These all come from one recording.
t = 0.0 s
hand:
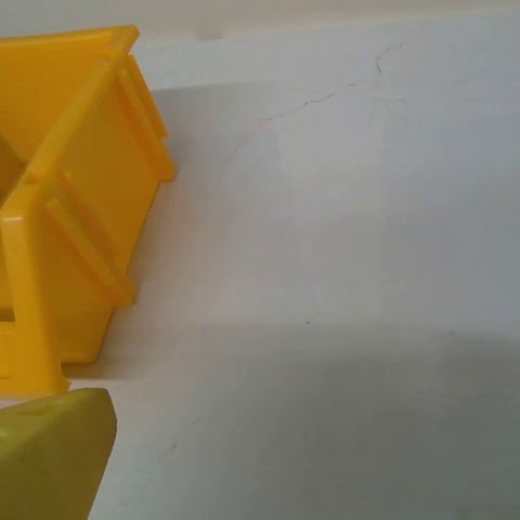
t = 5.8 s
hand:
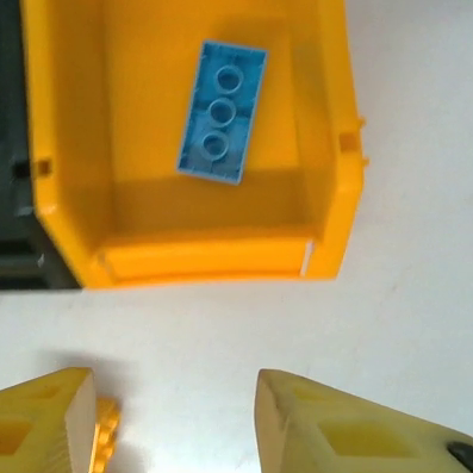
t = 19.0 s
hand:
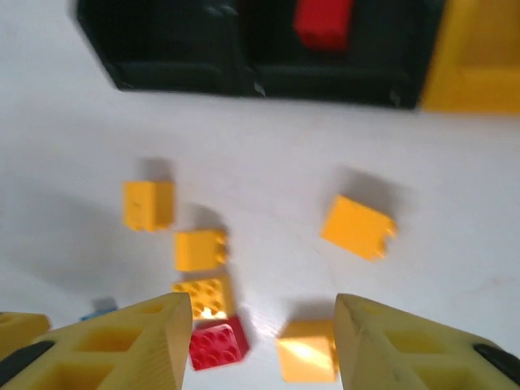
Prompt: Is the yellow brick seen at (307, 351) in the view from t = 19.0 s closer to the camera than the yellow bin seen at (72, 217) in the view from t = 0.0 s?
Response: No

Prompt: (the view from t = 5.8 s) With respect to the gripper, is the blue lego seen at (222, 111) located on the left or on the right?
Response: Right

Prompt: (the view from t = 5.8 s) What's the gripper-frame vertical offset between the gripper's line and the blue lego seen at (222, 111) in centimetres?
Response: Up 1.9 cm

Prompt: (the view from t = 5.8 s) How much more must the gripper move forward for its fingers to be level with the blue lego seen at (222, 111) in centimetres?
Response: 15.8 cm

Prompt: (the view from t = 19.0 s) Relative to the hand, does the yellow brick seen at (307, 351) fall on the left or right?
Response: Right

